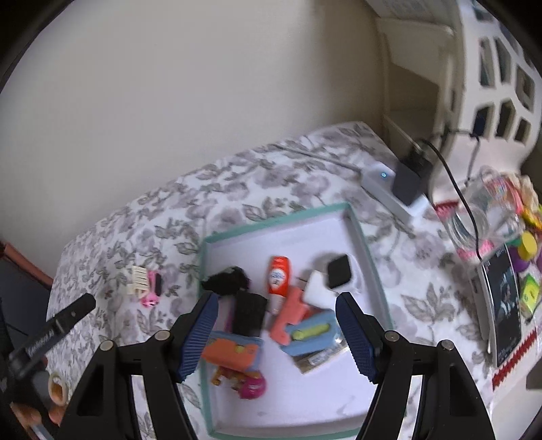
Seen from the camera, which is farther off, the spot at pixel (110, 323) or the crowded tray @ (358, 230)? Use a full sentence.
Ranking the spot at pixel (110, 323) and the crowded tray @ (358, 230) by depth, the farther comes out as the spot at pixel (110, 323).

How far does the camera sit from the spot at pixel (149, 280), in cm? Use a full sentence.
From where the picture was taken, the spot at pixel (149, 280) is about 31.8 cm away.

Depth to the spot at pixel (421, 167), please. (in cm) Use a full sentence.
Looking through the camera, the spot at pixel (421, 167) is about 19.8 cm away.

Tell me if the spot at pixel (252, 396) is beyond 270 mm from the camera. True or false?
false

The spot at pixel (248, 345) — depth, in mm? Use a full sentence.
The spot at pixel (248, 345) has a depth from the camera of 198 mm.

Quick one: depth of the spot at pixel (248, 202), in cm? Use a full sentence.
The spot at pixel (248, 202) is at a depth of 37.1 cm.

